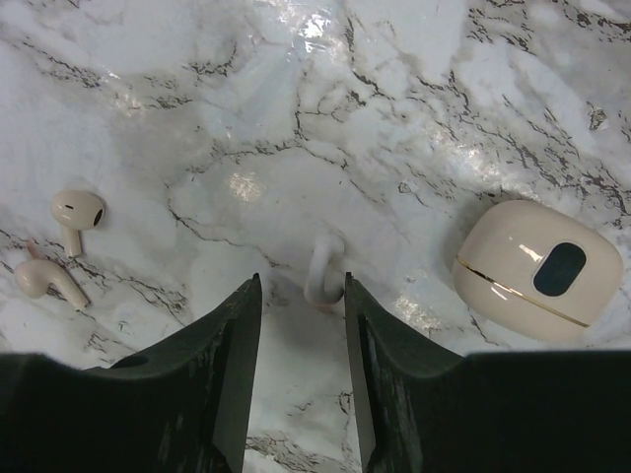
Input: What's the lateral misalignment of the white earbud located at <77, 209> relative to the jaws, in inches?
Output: left: 3.4 in
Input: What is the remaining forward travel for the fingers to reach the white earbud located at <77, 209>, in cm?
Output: 2.5 cm
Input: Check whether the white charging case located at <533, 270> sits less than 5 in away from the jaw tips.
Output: yes
